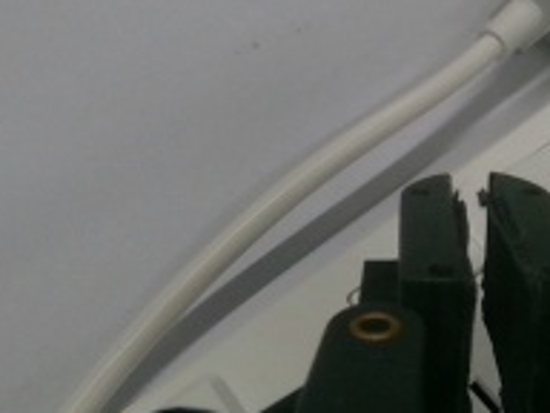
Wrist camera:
please estimate depth for the spot at pixel (508, 193) Answer: 3.7 inches.
What is the direct line distance between the spot at pixel (508, 193) and the spot at pixel (153, 159)? Answer: 4.6 inches.
Taking depth into account, what's the distance between the spot at pixel (505, 84) and the spot at pixel (345, 296)? Answer: 3.7 inches.
Please report the distance between the lens and the spot at pixel (153, 159). Answer: 7.3 inches.
